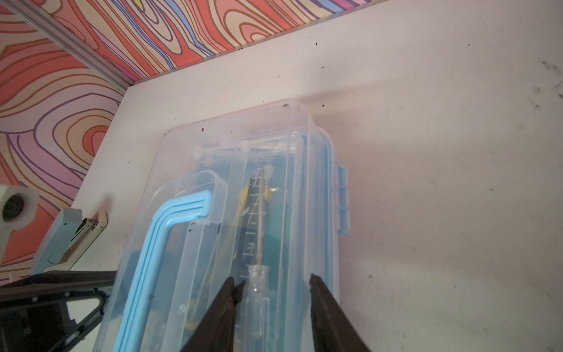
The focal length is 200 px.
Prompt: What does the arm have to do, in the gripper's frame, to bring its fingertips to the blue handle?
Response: left 5.9 cm; up 0.8 cm; forward 4.9 cm

